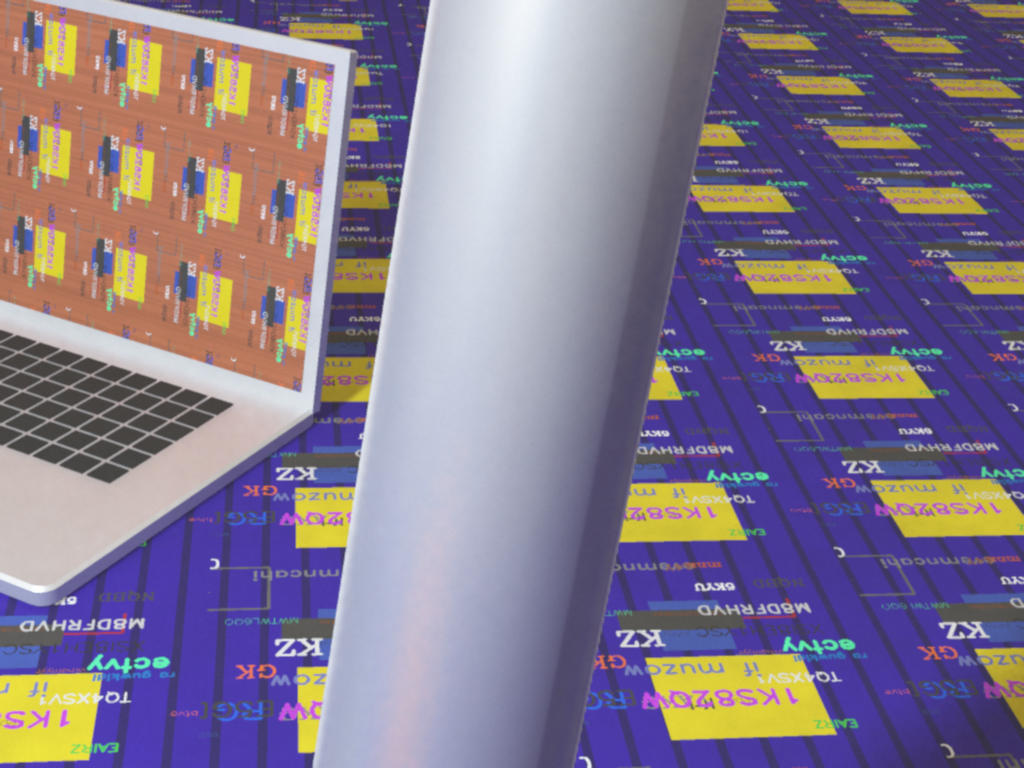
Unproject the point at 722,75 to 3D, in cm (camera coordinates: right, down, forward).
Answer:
(21.7, -31.8, 172.5)

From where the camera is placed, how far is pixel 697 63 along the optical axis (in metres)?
0.37

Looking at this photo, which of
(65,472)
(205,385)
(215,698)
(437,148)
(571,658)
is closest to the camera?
(437,148)

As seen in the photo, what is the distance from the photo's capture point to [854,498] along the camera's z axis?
956 millimetres

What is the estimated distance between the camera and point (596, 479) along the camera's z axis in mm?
393

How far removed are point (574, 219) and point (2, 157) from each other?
0.77 metres

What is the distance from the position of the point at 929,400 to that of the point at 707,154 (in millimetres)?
480

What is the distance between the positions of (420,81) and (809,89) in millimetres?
1366

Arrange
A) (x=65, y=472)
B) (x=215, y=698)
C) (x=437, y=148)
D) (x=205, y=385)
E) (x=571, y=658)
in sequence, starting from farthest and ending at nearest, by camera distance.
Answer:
(x=205, y=385), (x=65, y=472), (x=215, y=698), (x=571, y=658), (x=437, y=148)

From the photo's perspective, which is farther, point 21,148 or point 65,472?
point 21,148

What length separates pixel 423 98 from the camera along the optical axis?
1.260 feet

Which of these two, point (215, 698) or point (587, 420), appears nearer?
point (587, 420)

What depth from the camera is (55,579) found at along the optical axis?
2.681ft

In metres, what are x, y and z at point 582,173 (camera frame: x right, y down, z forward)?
(0.015, -0.046, 0.365)

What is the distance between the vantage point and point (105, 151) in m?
1.02

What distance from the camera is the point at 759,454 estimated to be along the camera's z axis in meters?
1.00

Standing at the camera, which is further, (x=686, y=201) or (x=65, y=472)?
(x=65, y=472)

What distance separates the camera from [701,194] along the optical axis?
55.06 inches

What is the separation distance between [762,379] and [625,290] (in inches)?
28.49

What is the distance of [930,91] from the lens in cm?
171.4

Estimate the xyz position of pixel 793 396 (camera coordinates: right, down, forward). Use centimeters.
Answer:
(18.0, 0.8, 106.9)

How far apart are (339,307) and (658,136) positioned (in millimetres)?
798

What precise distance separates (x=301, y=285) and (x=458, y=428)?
60.5 centimetres
